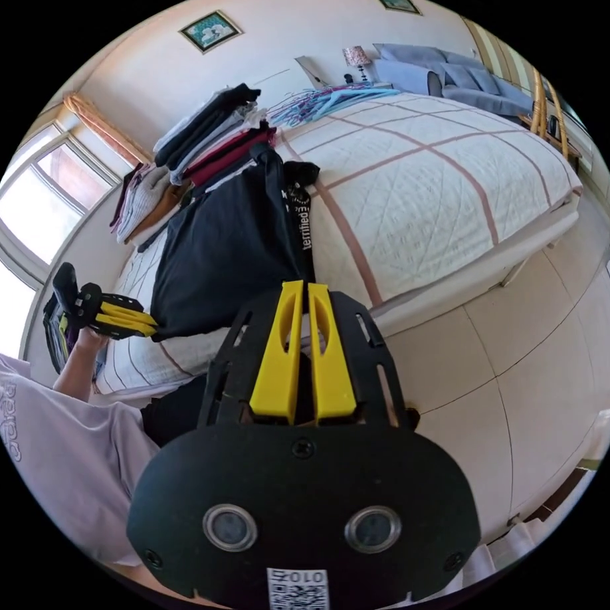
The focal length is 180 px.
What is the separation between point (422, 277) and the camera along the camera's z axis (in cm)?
19.8

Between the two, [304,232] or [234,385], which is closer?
[234,385]

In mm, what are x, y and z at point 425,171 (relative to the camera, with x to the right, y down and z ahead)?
(159, -179, 178)

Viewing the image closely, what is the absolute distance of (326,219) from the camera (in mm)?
216

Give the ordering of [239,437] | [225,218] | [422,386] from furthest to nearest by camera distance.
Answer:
[422,386] → [225,218] → [239,437]

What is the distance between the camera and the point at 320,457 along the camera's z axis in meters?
0.041

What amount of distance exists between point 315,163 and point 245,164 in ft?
1.203

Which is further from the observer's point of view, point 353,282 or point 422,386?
point 422,386

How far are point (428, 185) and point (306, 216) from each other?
0.529 feet

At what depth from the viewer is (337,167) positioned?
0.824 ft

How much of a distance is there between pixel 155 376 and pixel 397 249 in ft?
1.844

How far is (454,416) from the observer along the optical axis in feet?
1.418

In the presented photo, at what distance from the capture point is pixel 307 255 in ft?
0.690

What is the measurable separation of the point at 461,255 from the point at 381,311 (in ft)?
0.423

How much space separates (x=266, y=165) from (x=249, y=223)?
4.26 inches

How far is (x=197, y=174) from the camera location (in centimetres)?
50.1

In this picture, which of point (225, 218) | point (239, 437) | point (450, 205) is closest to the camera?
point (239, 437)

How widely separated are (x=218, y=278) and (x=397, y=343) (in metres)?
0.642

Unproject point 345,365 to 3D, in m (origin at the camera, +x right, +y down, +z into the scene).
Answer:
(0.017, 0.025, 0.073)

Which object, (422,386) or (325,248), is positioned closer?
(325,248)

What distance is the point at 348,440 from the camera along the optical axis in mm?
45

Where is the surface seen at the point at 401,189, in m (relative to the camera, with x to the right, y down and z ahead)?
(0.118, -0.143, 0.185)

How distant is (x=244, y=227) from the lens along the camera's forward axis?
0.213 meters
